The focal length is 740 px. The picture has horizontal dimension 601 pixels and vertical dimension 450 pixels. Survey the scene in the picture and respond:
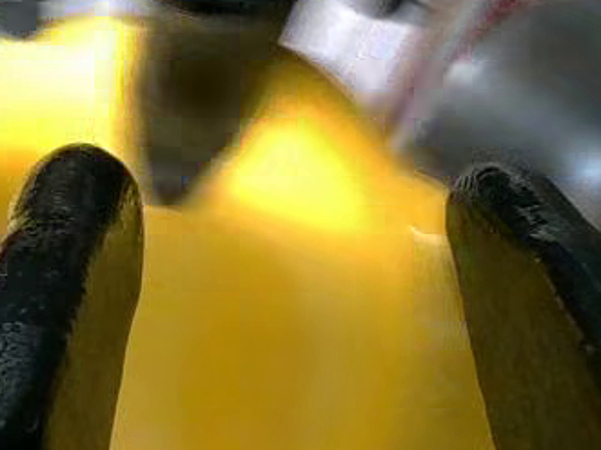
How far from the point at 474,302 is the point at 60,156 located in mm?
56

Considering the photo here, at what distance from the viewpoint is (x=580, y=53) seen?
0.455m

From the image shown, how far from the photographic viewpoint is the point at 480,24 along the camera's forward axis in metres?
0.488

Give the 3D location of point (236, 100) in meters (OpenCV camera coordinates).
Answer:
(-0.012, -0.024, 0.140)

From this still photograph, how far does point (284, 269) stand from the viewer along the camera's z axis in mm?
155

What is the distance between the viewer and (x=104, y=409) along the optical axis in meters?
0.079

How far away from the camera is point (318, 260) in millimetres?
151

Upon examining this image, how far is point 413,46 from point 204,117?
0.466 m

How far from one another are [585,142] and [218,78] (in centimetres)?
42.5

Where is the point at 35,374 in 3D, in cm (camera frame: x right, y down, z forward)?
(-2.2, 1.2, 5.9)

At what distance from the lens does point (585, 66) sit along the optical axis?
46.2 cm

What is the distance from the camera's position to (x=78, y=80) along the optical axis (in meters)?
0.143

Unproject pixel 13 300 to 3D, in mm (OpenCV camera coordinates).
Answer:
(-26, 7, 64)

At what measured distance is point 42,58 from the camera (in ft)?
0.466

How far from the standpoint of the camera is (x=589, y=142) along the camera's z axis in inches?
19.90
